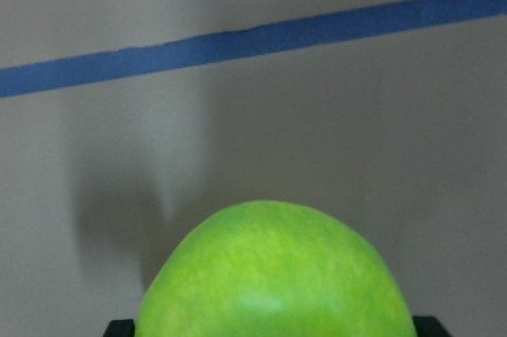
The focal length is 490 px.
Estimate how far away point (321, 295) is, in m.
0.122
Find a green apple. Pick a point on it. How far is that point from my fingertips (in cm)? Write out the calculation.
Where the fingertips would meet: at (269, 333), depth: about 16.0 cm
Green apple: at (272, 303), depth: about 12.1 cm
Ahead = object depth - fingertip depth = 12.1 - 16.0 = -3.9 cm
Right of the fingertips: about -0.2 cm
Down from the fingertips: about -2.1 cm
Distance = sqrt(ahead^2 + right^2 + down^2) = sqrt((-3.9)^2 + (-0.2)^2 + (-2.1)^2) = 4.4 cm
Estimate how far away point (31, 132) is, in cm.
17.0
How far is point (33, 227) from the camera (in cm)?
17.4
